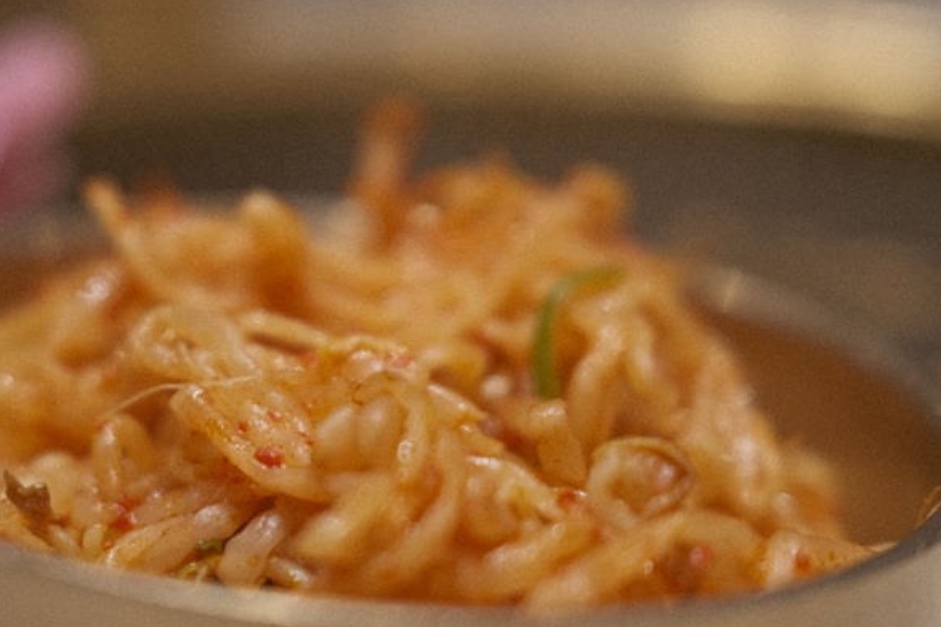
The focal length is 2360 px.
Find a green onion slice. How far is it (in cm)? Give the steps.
Position in the image: (549, 324)
Edge pixels: (534, 392), (587, 268)
Apparent size = sqrt((587 - 534)^2 + (392 - 268)^2) = 135 px
Actual size: about 1.2 cm
Distance = focal length * actual size / apparent size = 2360 * 1.2 / 135 = 21.0 cm
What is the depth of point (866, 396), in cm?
22.5
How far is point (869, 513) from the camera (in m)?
0.226
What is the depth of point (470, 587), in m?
0.182
